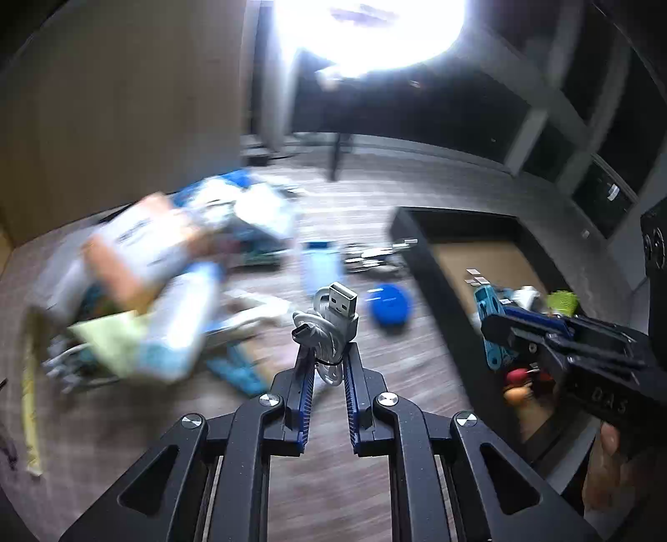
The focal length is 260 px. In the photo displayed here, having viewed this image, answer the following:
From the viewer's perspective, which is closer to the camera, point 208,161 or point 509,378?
point 509,378

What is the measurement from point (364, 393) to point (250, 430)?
4.1cm

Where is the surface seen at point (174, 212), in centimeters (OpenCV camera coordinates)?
(-15.8, -7.0, 21.9)

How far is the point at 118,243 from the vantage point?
0.17 meters

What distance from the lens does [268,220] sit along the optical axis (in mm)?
276

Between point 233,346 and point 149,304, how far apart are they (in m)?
0.09

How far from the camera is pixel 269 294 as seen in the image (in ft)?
0.85

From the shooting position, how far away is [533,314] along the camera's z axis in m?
0.13

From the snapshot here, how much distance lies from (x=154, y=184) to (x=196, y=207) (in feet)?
0.48

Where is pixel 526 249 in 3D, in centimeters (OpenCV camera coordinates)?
(39.0, -6.6, 39.4)

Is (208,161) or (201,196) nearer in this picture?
(201,196)

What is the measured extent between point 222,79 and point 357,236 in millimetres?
307

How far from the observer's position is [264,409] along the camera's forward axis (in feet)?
0.24

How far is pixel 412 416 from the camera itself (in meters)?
0.07

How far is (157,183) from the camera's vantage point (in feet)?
1.03

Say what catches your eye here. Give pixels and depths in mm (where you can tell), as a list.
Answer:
- counter (317, 492): 154 mm
- coiled USB cable (329, 329)

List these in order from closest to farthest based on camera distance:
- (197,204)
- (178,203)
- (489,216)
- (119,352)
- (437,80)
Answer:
(119,352), (197,204), (178,203), (489,216), (437,80)

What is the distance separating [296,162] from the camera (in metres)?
0.44
